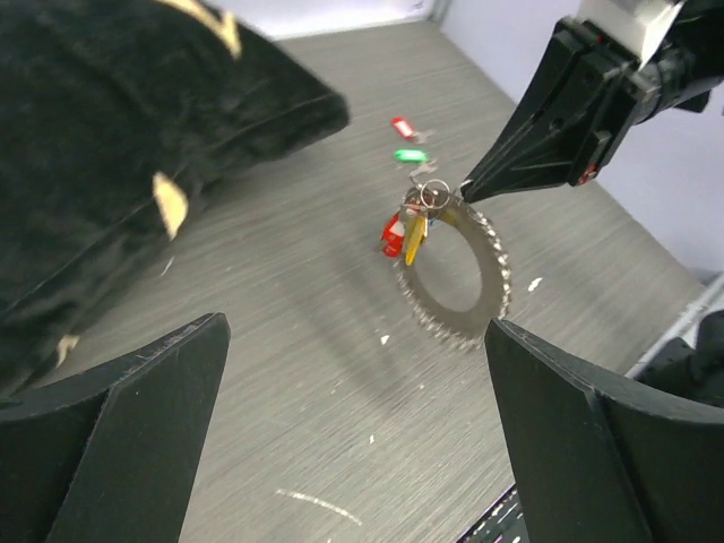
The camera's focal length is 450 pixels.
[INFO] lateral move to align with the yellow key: 5 cm to the right
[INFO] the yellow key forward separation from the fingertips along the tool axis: 18 cm
